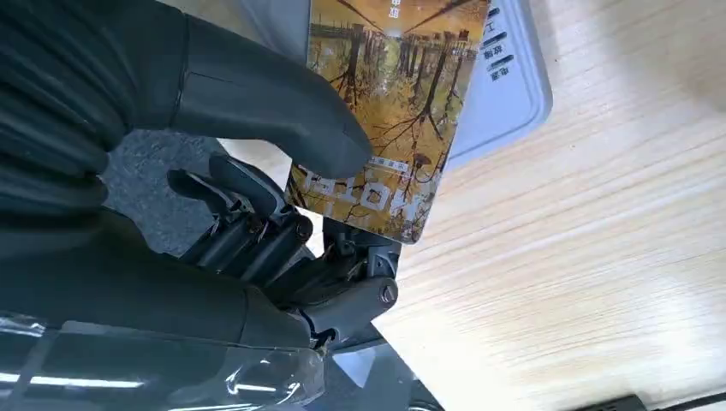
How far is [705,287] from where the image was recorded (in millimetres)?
222

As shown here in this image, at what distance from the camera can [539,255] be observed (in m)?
0.218

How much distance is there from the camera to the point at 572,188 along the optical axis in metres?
0.191

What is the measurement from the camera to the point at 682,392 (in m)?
0.287

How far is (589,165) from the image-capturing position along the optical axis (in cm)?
18.3

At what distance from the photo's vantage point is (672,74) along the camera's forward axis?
0.155 metres

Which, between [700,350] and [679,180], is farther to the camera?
[700,350]

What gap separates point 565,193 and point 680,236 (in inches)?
2.94

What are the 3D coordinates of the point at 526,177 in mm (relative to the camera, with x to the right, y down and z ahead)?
(84, -16, 189)

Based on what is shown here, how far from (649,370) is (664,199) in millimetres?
161

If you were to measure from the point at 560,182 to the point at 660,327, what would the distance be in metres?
0.146

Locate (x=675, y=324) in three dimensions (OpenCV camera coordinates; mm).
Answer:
(207, 77, 242)

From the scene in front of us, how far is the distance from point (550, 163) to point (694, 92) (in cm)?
6.2

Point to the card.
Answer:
(389,103)

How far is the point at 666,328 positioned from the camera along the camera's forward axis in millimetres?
245

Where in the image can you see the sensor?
(514,94)

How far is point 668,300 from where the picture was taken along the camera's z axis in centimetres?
23.1
